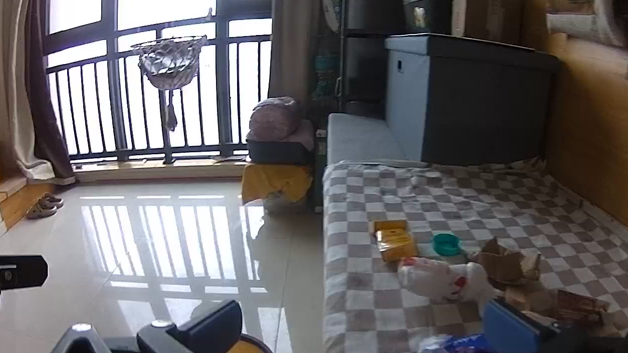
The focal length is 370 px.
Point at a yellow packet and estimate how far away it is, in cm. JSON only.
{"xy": [394, 242], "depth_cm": 58.6}
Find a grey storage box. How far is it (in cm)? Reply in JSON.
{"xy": [468, 99], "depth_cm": 90.0}
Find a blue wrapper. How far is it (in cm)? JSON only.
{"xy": [458, 352], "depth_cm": 35.1}
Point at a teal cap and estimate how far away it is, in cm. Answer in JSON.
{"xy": [446, 244], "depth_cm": 64.4}
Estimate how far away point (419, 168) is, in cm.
95.4
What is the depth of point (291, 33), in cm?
196.8
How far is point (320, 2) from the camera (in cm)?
190.1
